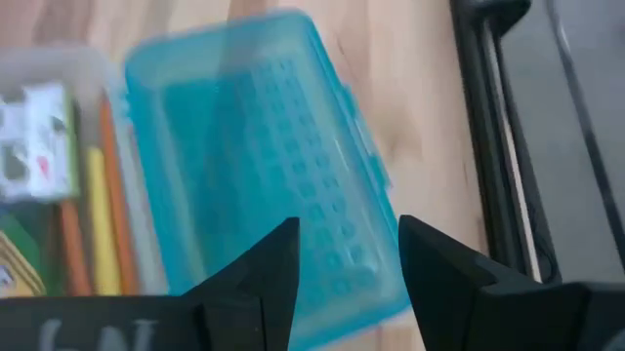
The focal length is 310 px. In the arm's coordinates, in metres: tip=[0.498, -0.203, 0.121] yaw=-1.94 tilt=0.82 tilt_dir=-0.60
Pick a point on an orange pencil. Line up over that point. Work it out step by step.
Orange pencil: at (109, 146)
Going straight down, the gripper lands at: (290, 274)
Offset right in the picture ≈ -0.130 m
Offset up in the picture ≈ 0.079 m
Picture right, in the arm's axes = (cos(yaw), sin(yaw)) = (cos(-1.94), sin(-1.94)) = (-0.361, -0.933)
Picture up, in the arm's axes = (-sin(yaw), cos(yaw)) = (0.933, -0.361)
Move = offset right · picture right + offset up · picture up = -0.130 · (-0.361, -0.933) + 0.079 · (0.933, -0.361) = (0.121, 0.093) m
New position = tip + move = (0.498, -0.203) + (0.121, 0.093) = (0.619, -0.110) m
Distance to move = √(0.121² + 0.093²) = 0.153 m
Lined up to begin with (within 0.02 m)? 0.153 ≥ 0.02, so no
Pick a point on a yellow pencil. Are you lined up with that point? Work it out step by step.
Yellow pencil: at (104, 256)
Going straight down, the gripper lands at: (290, 274)
Offset right in the picture ≈ -0.112 m
Offset up in the picture ≈ 0.004 m
Picture right, in the arm's axes = (cos(yaw), sin(yaw)) = (cos(-1.94), sin(-1.94)) = (-0.361, -0.933)
Picture up, in the arm's axes = (-sin(yaw), cos(yaw)) = (0.933, -0.361)
Move = offset right · picture right + offset up · picture up = -0.112 · (-0.361, -0.933) + 0.004 · (0.933, -0.361) = (0.044, 0.103) m
New position = tip + move = (0.498, -0.203) + (0.044, 0.103) = (0.542, -0.100) m
Distance to move = √(0.044² + 0.103²) = 0.112 m
Lined up (within 0.02 m)? 0.112 ≥ 0.02, so no
